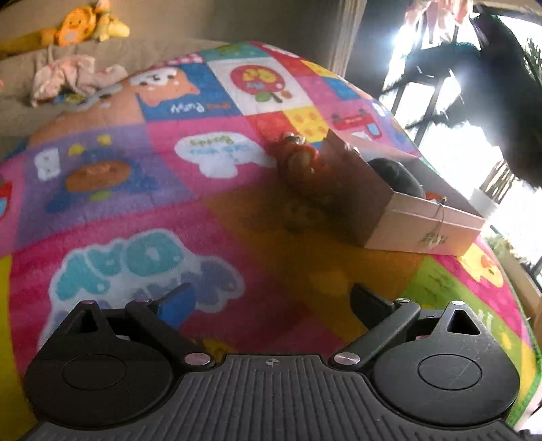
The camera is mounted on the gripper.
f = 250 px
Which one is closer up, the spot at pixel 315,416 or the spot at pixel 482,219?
the spot at pixel 315,416

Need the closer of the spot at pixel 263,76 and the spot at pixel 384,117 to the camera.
the spot at pixel 263,76

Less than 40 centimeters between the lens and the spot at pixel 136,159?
yes

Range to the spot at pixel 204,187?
27.0 centimeters

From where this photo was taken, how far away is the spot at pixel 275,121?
48.3 centimeters

